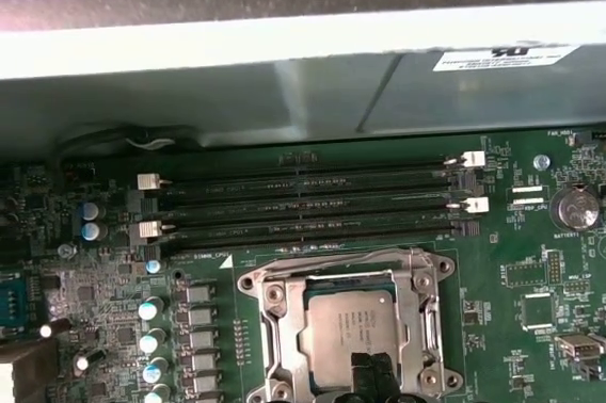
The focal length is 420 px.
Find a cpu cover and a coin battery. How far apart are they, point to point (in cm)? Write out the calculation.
Cpu cover: at (352, 263), depth ≈ 19.9 cm
Coin battery: at (578, 206), depth ≈ 20.2 cm
Offset in the image plane ≈ 11.2 cm
Depth offset = 20.2 - 19.9 = 0.3 cm
Distance = √(offset in the image plane² + depth offset²) = √(11.2² + 0.3²) = 11.2 cm
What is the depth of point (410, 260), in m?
0.200
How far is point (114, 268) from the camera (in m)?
0.195
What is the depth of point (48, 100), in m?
0.118
